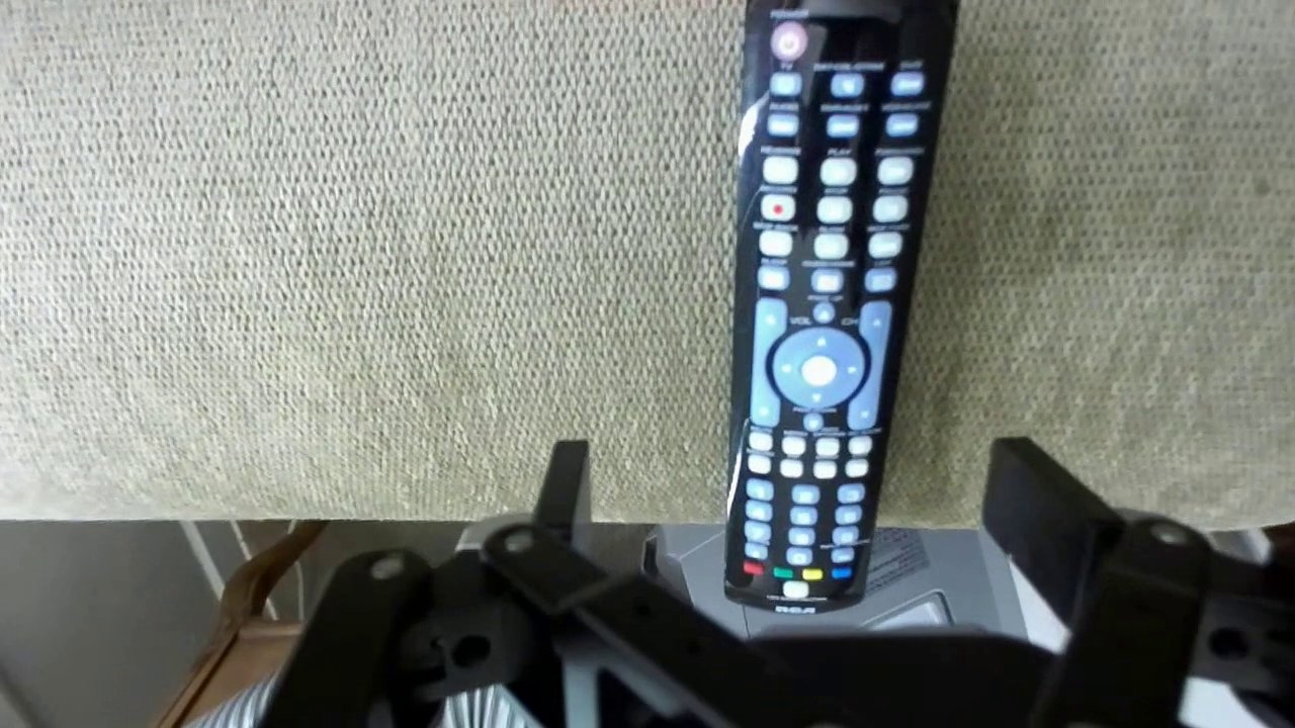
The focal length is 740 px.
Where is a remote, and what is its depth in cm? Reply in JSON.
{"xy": [847, 57], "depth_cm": 16.3}
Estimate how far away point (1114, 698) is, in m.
0.074
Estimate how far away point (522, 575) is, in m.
0.107
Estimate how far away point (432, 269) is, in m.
0.231
